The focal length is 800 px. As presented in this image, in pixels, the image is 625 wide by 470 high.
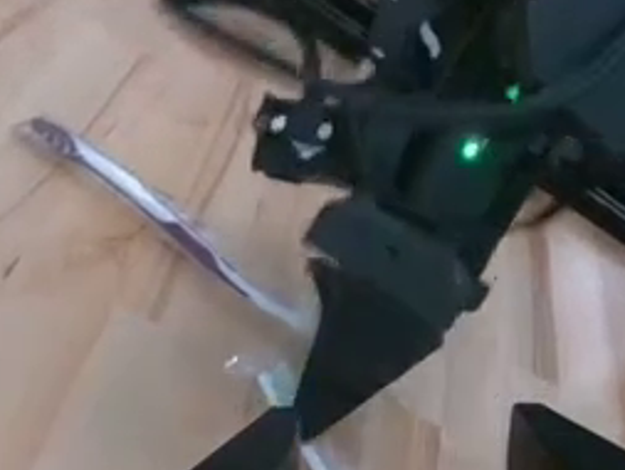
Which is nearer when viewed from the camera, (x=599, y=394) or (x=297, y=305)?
(x=297, y=305)

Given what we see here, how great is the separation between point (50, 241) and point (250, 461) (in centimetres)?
29.3

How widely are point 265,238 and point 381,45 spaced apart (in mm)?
237

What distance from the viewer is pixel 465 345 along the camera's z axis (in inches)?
18.36

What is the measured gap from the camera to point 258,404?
1.172ft

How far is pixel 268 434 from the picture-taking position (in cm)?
9.4

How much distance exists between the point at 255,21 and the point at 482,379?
0.298 m

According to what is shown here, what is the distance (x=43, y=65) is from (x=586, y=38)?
0.960 ft

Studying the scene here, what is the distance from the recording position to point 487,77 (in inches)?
11.55

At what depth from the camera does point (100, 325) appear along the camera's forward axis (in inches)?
13.43

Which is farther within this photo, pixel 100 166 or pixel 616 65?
pixel 100 166

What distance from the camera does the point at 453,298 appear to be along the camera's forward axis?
0.250 m

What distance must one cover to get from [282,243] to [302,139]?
4.88 inches

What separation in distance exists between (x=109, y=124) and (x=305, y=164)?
5.82 inches

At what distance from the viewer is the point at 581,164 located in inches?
25.16

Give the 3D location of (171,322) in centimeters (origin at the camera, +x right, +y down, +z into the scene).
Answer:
(-6.3, 4.0, 36.3)

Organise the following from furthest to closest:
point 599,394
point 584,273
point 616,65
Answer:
1. point 584,273
2. point 599,394
3. point 616,65

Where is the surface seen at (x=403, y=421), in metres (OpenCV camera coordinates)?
(0.046, 0.094, 0.398)

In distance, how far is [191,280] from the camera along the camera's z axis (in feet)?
1.264

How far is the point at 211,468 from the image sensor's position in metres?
0.083

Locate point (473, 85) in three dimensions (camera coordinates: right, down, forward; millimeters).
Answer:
(60, -55, 298)

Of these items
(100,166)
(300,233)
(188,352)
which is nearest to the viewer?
(188,352)

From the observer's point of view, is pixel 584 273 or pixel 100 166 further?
pixel 584 273
